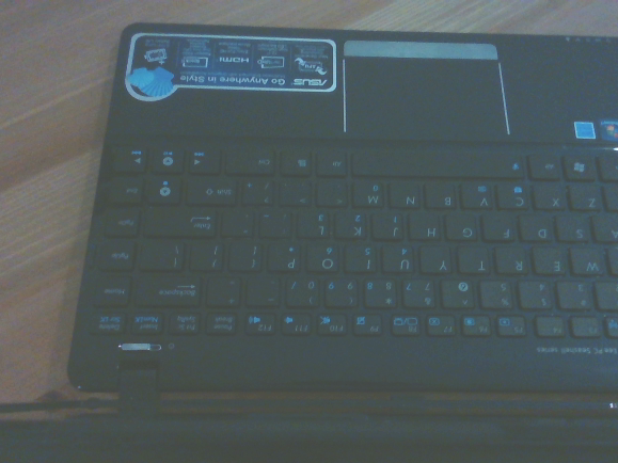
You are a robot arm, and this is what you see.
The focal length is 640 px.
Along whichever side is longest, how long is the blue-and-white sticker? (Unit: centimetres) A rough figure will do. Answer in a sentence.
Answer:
My estimate is 11 centimetres.
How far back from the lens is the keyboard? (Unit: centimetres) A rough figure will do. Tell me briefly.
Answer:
Maybe 30 centimetres.
